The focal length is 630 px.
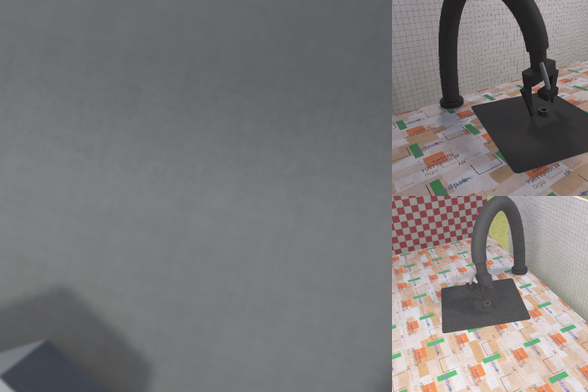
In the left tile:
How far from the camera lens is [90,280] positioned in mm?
98

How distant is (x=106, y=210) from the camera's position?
96 millimetres

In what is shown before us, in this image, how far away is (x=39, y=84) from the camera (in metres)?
0.10

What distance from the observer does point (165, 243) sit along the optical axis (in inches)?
3.75

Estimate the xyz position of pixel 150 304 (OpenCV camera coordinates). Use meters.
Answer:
(-0.007, 0.017, 0.096)

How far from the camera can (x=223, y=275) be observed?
0.309 feet

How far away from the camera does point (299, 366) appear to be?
93mm

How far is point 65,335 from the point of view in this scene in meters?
0.10

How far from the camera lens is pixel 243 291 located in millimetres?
94

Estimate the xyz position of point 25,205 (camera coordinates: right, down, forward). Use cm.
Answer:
(-2.7, 0.1, 9.8)

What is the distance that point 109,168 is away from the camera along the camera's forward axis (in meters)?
0.10
